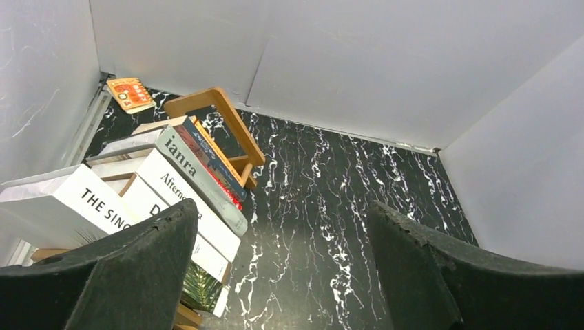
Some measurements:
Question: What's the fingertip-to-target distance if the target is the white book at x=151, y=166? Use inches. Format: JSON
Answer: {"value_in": 10.7}

